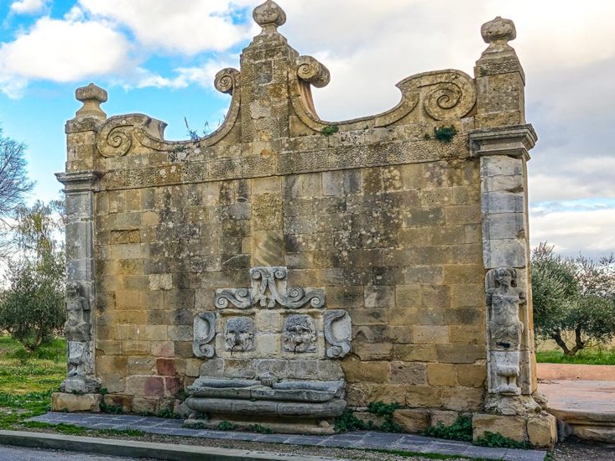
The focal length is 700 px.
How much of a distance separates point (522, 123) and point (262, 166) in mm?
3310

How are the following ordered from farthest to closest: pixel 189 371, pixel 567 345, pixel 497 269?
pixel 567 345 → pixel 189 371 → pixel 497 269

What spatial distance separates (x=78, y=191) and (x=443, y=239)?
17.7 ft

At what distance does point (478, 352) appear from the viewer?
26.7 feet

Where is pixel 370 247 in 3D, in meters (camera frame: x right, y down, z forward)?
(0.78, 0.21, 8.71)

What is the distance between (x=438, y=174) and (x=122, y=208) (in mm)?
4577

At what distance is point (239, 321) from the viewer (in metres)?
9.25

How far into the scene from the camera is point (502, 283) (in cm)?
786

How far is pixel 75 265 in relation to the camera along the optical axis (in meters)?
10.1

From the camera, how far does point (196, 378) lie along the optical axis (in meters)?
9.41

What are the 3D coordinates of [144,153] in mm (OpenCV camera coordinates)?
(-2355, -1111, 10052)

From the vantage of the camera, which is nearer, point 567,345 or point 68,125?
point 68,125

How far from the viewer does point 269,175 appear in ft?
30.3

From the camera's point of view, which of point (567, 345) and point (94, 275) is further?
point (567, 345)

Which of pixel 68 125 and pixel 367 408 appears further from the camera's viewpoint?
pixel 68 125

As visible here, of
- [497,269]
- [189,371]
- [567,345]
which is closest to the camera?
[497,269]

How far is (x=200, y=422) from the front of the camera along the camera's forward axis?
893 centimetres

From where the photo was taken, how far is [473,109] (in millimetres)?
8390

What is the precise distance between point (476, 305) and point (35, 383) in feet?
31.8

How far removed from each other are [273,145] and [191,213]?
150 centimetres

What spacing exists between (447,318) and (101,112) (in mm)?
6023

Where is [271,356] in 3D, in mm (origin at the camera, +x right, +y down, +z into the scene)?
(-470, 1640, 9076)

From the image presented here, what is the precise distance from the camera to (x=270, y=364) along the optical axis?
356 inches
